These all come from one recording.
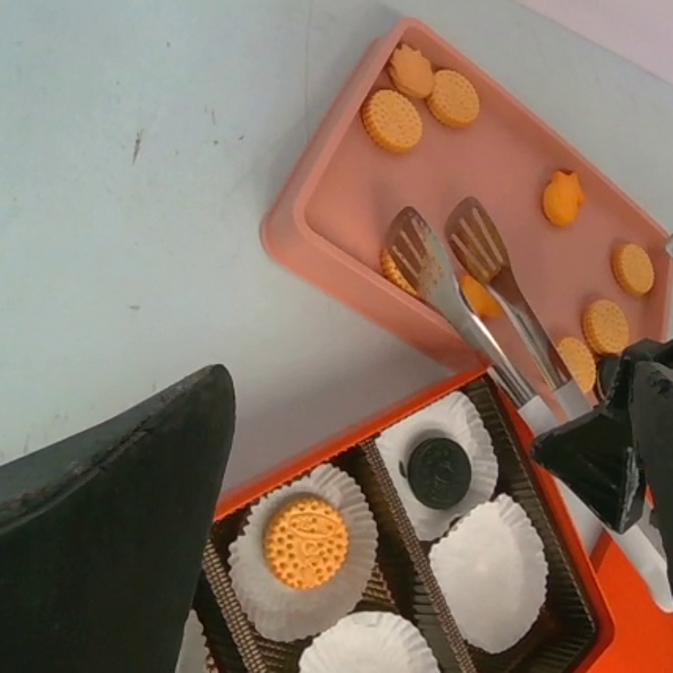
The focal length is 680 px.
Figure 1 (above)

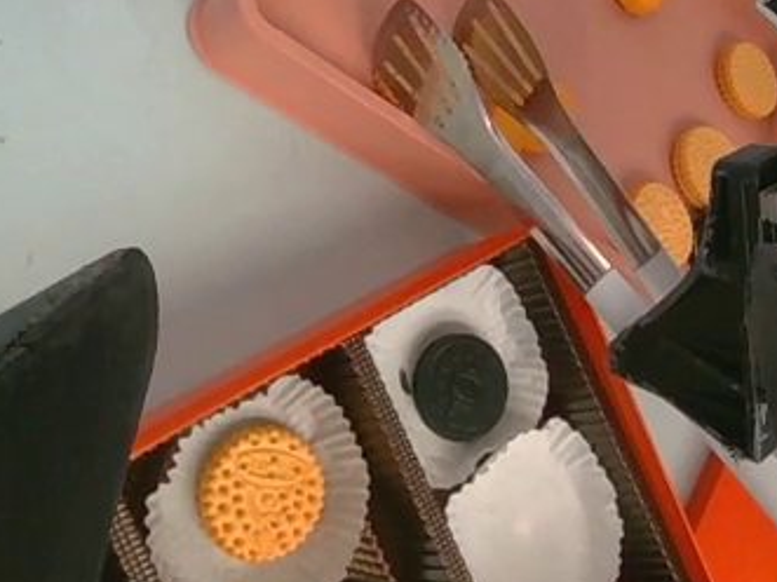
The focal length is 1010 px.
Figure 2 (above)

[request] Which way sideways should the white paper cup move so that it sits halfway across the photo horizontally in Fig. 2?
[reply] Left
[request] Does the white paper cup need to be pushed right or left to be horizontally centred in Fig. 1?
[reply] Left
